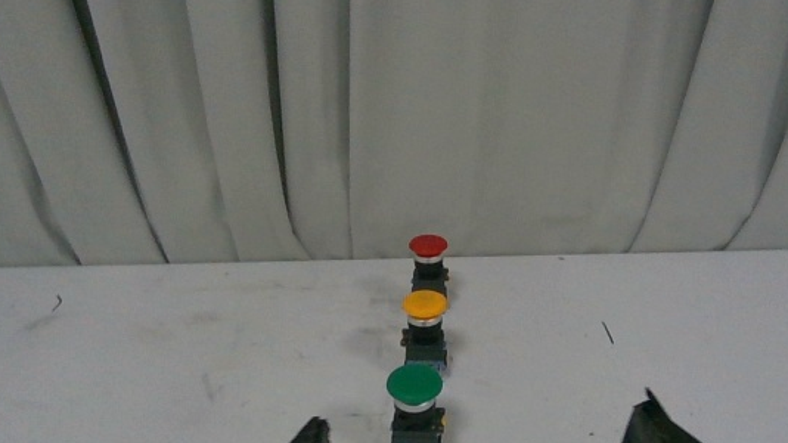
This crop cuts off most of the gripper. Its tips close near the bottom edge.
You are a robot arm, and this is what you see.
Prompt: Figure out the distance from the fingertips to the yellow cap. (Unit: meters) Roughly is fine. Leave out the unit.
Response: 0.38

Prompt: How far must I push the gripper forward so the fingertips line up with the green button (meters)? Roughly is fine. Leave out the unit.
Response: 0.23

